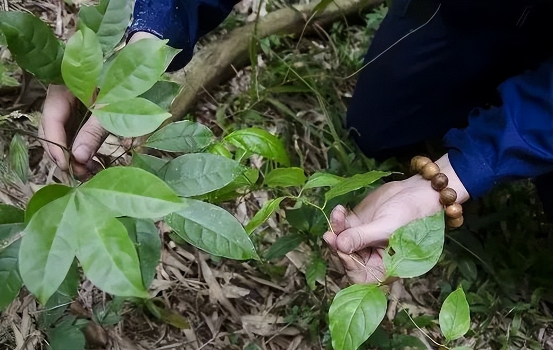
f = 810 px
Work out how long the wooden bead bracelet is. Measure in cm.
approximately 7.2 centimetres

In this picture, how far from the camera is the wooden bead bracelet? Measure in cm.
approximately 72.0 centimetres

